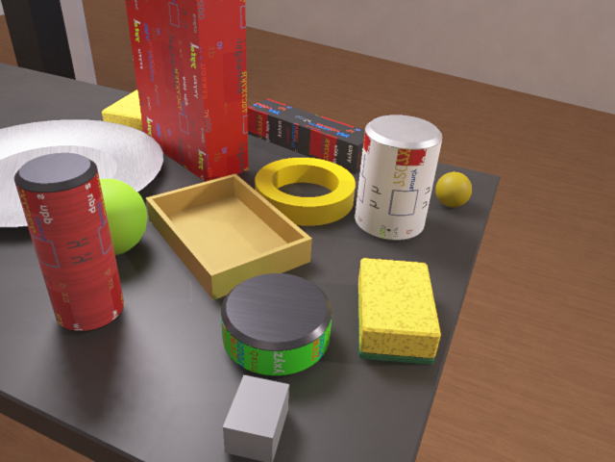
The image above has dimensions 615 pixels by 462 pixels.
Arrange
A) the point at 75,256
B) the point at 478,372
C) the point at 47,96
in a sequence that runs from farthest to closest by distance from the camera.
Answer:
the point at 478,372 > the point at 47,96 > the point at 75,256

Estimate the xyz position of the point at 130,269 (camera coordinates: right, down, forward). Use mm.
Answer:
(-163, 35, 484)

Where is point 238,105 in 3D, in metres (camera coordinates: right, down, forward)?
(-0.078, -0.142, 0.598)

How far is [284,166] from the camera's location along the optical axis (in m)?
0.61

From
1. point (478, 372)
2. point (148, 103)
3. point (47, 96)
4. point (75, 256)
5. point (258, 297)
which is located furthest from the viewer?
point (478, 372)

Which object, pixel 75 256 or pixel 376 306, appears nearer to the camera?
pixel 75 256

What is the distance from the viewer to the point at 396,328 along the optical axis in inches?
15.39

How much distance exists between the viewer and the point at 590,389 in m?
1.58

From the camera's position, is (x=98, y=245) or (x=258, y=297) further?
(x=258, y=297)

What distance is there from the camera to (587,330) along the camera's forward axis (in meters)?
1.79

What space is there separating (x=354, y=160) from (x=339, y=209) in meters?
0.11

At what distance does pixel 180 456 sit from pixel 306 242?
0.718ft

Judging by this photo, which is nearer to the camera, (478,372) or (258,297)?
(258,297)

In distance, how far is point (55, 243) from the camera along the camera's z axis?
364 millimetres

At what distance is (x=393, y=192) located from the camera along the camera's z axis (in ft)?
1.66

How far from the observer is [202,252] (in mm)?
505

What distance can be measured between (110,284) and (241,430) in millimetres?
163

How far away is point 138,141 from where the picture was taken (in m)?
0.68

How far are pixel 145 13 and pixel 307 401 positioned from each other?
0.46 m

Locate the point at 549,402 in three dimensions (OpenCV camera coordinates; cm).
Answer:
(70.4, 50.0, 153.4)

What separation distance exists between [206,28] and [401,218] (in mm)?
272

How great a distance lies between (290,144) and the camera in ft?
2.30

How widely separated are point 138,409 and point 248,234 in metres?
0.22
